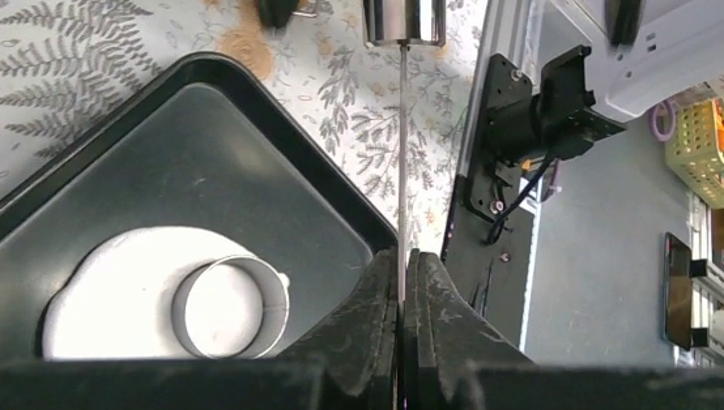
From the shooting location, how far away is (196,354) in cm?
37.8

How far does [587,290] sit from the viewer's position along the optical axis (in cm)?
66.1

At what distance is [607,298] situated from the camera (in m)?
0.684

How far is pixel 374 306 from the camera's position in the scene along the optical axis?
10.0 centimetres

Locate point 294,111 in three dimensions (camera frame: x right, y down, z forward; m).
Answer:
(-0.054, -0.077, 0.468)

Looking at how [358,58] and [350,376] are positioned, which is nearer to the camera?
[350,376]

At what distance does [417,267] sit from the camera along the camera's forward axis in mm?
122

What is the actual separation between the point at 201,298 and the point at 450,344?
1.073 ft

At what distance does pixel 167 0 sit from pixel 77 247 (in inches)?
7.48

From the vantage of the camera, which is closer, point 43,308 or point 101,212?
point 43,308

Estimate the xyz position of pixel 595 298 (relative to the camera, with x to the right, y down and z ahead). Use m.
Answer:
(0.288, 0.115, 0.668)

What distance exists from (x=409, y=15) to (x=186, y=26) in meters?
0.350

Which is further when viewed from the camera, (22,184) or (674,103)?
(674,103)

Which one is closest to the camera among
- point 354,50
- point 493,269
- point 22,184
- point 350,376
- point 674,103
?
point 350,376

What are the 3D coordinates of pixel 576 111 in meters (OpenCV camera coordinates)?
(0.190, -0.082, 0.477)

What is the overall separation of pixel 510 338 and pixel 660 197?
43.6cm

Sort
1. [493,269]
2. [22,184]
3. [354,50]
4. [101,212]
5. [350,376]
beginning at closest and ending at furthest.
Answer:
1. [350,376]
2. [22,184]
3. [101,212]
4. [354,50]
5. [493,269]

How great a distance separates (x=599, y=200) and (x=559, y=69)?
278 mm

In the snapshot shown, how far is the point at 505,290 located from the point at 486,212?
0.275 ft

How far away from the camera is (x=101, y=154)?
373 millimetres

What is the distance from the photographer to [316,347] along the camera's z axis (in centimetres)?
8.3

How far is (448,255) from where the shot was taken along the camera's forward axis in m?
0.539

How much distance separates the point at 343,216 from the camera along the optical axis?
0.473 m
